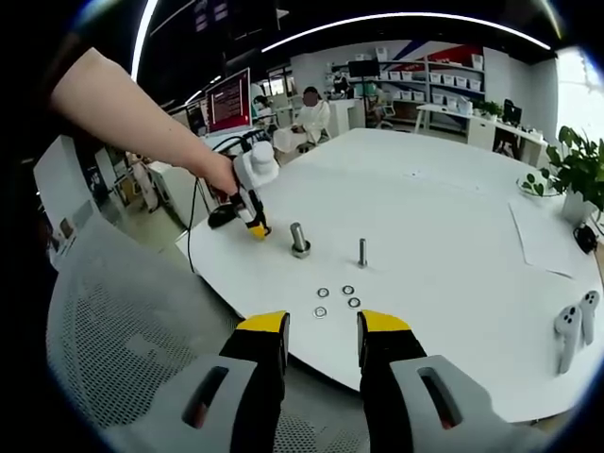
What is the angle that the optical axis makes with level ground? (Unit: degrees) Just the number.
38
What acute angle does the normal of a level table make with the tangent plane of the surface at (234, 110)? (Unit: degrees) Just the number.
14
